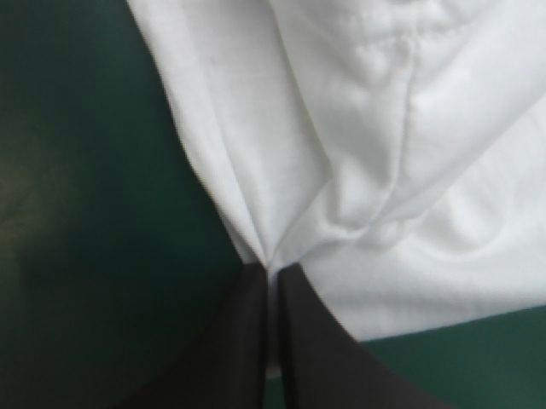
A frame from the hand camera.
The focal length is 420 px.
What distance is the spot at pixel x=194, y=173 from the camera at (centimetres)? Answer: 10.7 cm.
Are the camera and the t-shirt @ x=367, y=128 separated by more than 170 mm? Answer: No.
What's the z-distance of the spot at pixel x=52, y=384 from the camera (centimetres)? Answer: 11.2 cm.
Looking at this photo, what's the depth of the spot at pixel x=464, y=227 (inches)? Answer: 4.8 in.
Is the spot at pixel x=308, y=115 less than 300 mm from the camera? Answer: Yes.
